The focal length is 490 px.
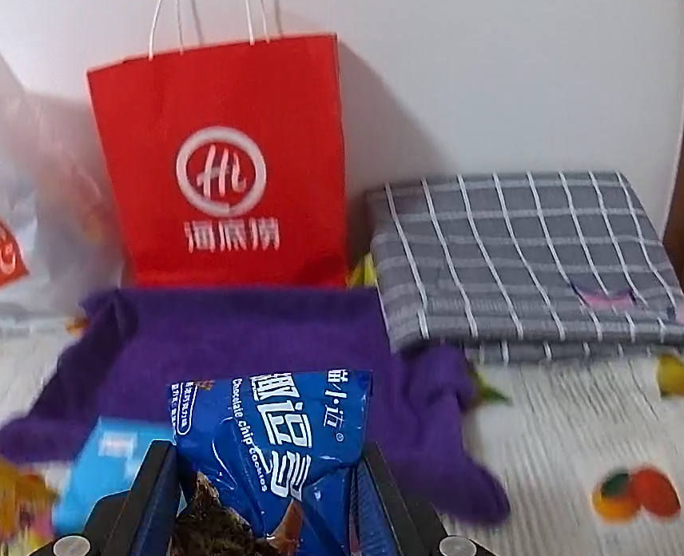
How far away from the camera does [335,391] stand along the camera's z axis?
112mm

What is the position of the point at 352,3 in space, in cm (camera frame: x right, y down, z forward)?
(2.1, -28.7, 45.9)

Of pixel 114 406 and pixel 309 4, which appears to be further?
pixel 309 4

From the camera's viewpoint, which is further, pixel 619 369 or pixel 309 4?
pixel 309 4

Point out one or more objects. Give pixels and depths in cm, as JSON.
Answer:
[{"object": "purple towel", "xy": [246, 344], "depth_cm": 45.3}, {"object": "blue chocolate-chip cookie packet", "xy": [272, 465], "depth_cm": 10.0}, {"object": "folded grey checked cloth", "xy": [518, 257], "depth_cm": 48.7}, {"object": "light blue tissue pack", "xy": [103, 465], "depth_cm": 25.7}]

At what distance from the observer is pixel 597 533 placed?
270 mm

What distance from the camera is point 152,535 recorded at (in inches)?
2.89

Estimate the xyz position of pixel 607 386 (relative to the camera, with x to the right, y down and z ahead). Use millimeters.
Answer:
(250, 92, 402)

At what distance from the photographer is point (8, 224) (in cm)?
40.8

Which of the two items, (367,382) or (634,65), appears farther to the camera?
(634,65)

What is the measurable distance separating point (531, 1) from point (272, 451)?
0.545 metres

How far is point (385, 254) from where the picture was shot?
47.9 centimetres

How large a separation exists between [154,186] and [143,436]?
254mm

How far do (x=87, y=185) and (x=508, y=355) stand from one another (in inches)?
18.19

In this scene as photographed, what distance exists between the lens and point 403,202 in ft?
1.773

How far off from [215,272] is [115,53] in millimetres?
275

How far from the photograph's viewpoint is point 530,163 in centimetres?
55.4

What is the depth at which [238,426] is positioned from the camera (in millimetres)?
105
